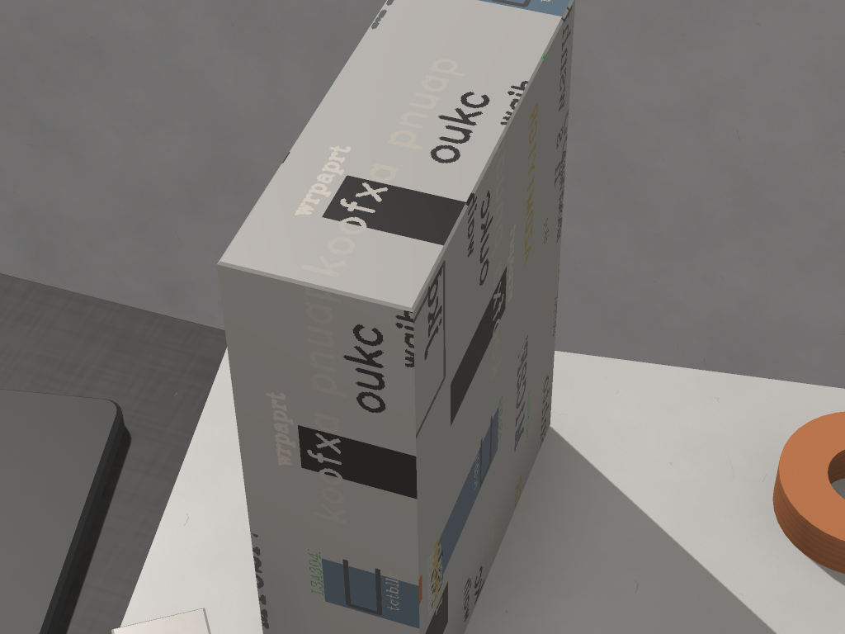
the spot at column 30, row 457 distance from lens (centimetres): 72.2
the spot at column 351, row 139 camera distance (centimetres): 54.2
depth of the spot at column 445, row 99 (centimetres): 55.5
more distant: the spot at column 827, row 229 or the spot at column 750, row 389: spot at column 827, row 229
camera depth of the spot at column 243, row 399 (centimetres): 54.1
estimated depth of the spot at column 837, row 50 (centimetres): 100.4
